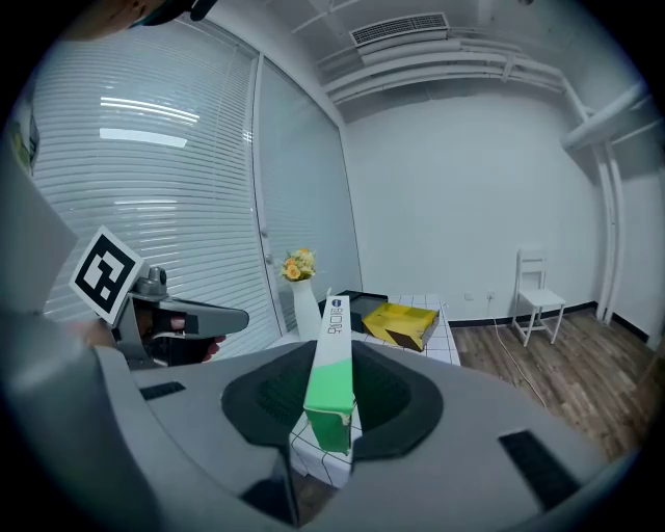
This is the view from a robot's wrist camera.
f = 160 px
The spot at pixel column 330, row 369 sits 9 cm from the camera.
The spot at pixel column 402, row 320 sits 58 cm from the camera.
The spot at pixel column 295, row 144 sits 80 cm from the camera.
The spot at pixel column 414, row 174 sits 138 cm from the camera.
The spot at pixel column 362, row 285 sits 164 cm from the camera.
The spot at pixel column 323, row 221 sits 104 cm from the camera.
